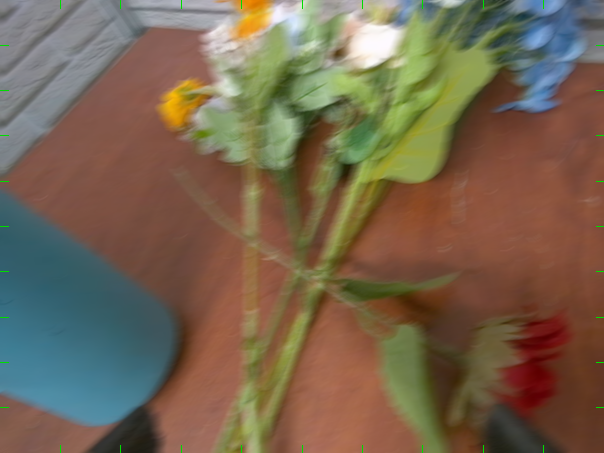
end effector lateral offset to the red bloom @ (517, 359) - Right: 9.6 centimeters.
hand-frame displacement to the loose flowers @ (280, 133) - Left: 4.2 centimeters / up: 2.8 centimeters / forward: 25.0 centimeters.
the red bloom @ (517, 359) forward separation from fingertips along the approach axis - 6.0 centimeters.
